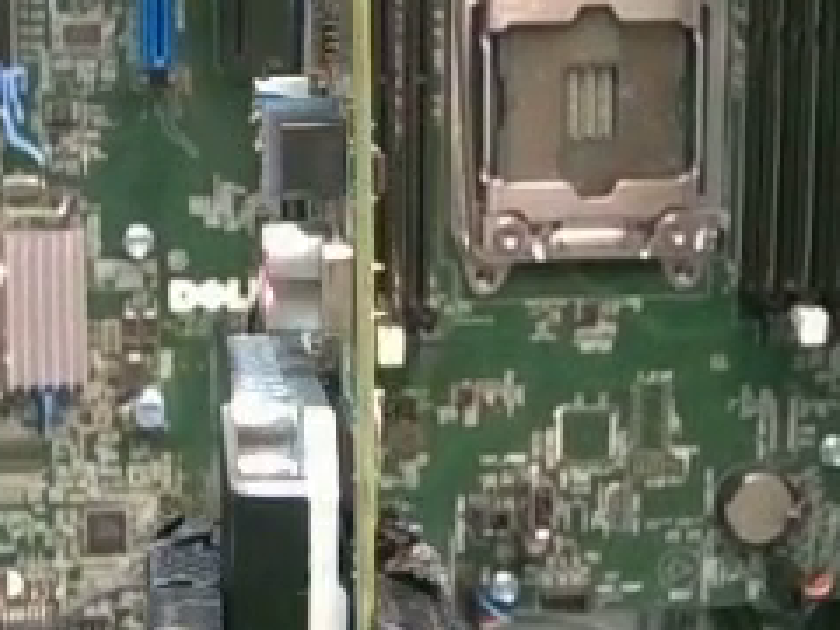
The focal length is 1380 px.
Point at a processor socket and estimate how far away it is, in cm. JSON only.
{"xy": [589, 43], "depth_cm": 36.7}
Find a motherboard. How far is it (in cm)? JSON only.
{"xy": [43, 127], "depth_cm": 35.9}
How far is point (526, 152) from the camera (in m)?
0.37
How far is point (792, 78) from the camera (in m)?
0.37
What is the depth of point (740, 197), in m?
0.38
